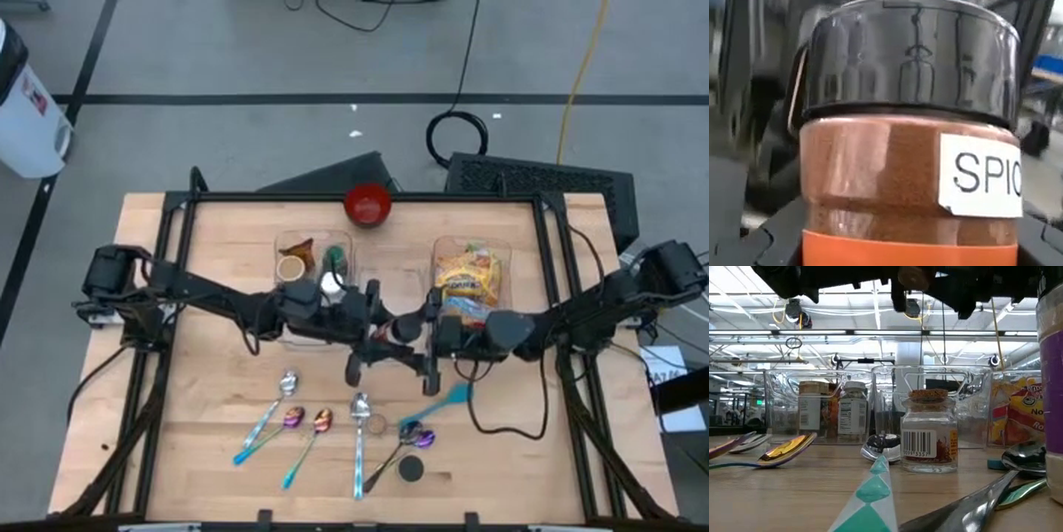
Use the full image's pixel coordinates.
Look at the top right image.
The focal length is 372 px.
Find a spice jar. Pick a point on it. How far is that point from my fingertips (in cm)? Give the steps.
Where the fingertips would meet: at (887, 190), depth ~ 11.0 cm
Spice jar: at (909, 180), depth ~ 6.0 cm
Ahead = object depth - fingertip depth = 6.0 - 11.0 = -5.0 cm
Right of the fingertips ~ -0.1 cm
Down from the fingertips ~ -1.0 cm
Straight-line distance = sqrt(ahead**2 + right**2 + down**2) = sqrt((-5.0)**2 + (-0.1)**2 + (-1.0)**2) = 5.1 cm
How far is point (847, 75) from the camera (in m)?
0.068
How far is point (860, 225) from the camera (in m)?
0.061
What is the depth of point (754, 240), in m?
0.070
